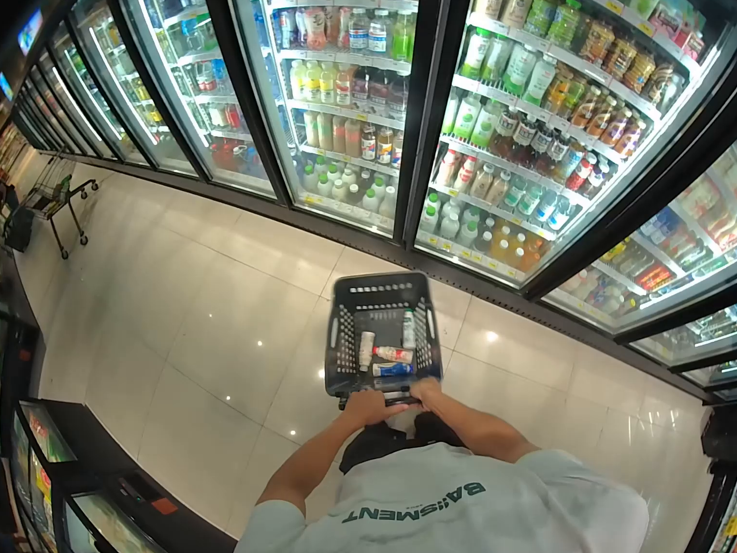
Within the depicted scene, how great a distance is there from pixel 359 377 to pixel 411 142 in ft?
3.816

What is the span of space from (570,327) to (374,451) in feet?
5.251

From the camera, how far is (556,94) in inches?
26.43

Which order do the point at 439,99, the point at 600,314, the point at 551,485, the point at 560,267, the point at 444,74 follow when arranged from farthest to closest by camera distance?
the point at 600,314, the point at 560,267, the point at 439,99, the point at 444,74, the point at 551,485

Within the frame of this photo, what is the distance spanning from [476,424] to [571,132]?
0.913 meters

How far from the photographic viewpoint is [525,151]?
2.993ft

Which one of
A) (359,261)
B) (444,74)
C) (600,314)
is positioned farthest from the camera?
(359,261)

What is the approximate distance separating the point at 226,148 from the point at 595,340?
2731mm

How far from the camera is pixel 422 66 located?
61.4 cm

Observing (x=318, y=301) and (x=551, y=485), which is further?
(x=318, y=301)

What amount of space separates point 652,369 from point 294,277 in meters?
2.682

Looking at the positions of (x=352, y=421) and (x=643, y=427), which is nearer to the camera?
(x=352, y=421)

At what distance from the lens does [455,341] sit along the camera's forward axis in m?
1.681

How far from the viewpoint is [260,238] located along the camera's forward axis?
2.027 meters

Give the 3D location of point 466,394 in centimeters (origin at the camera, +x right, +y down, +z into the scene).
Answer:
(58.9, 70.8, 162.6)

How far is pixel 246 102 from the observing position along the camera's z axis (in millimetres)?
935

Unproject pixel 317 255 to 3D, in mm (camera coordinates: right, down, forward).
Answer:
(-340, -139, 1954)

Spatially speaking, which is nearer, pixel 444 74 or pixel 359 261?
pixel 444 74

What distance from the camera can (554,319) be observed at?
1.582 meters

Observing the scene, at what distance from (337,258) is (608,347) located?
1975 mm

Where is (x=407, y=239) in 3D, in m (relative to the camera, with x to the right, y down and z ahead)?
(0.186, -0.178, 1.405)

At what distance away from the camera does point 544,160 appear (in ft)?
3.159

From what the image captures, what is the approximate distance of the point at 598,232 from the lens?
2.630 ft
